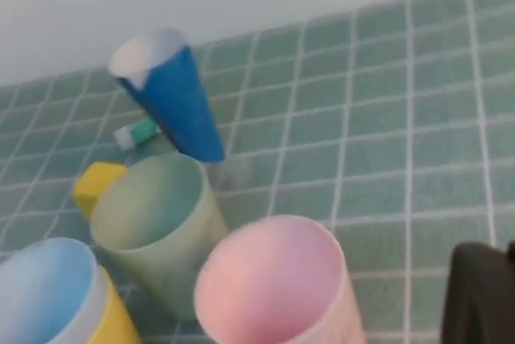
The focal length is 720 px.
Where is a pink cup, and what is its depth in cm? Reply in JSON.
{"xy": [273, 289], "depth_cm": 40.3}
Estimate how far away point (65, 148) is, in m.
0.697
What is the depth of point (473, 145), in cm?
49.6
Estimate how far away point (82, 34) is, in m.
0.779
